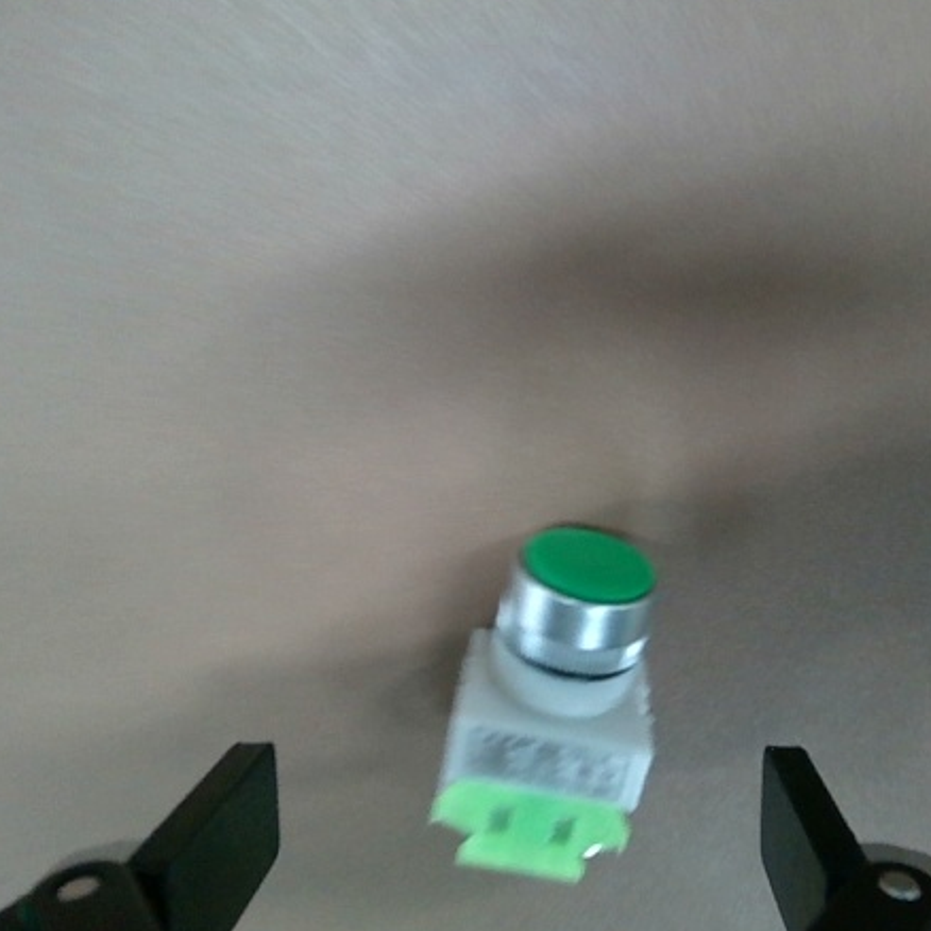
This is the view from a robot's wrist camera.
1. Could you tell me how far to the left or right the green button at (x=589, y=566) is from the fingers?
0.5 inches right.
